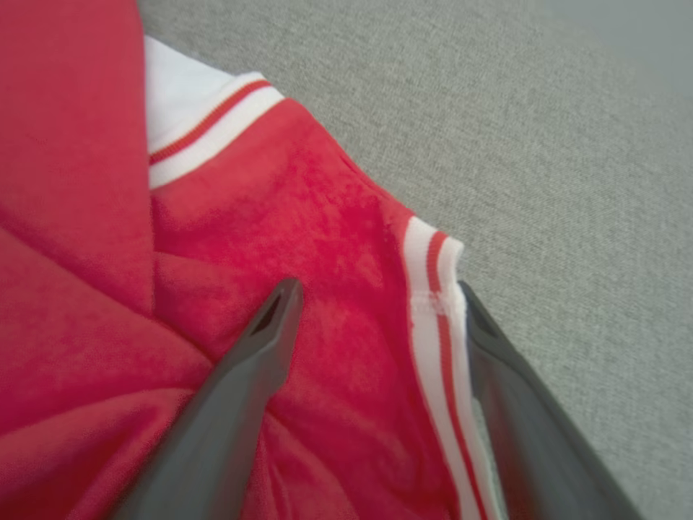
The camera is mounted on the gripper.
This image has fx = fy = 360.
<question>If I'm looking through this camera, how far away is pixel x=654, y=263?</question>
<answer>13.8 cm</answer>
<question>quick q: pixel x=472, y=165 farther from cam than pixel x=214, y=323?</question>
<answer>yep</answer>
<question>Depth-wise, which is further back, pixel x=682, y=227 or pixel x=48, y=100?</question>
<answer>pixel x=682, y=227</answer>
<question>What's the depth of pixel x=665, y=115 in this frame?</question>
<answer>17.6 cm</answer>
<question>how far between pixel x=682, y=227 and pixel x=356, y=61</question>
<answer>15.9 cm</answer>
